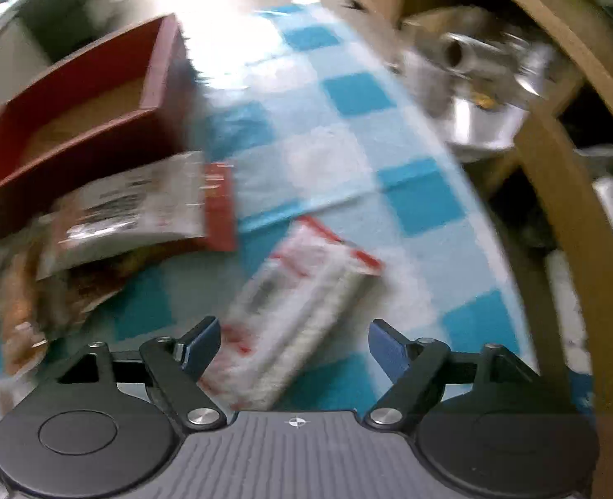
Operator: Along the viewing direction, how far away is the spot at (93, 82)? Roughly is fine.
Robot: 26 centimetres
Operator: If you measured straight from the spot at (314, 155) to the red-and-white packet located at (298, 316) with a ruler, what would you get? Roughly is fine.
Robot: 12 centimetres
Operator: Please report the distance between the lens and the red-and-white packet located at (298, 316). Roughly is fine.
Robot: 18 centimetres
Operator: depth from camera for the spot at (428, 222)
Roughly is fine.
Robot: 20 centimetres
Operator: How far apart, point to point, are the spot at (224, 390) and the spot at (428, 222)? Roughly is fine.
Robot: 17 centimetres
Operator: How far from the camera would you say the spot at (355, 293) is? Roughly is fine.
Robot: 19 centimetres
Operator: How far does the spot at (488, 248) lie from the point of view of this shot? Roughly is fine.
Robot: 19 centimetres
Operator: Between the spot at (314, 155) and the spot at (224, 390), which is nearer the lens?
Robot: The spot at (224, 390)
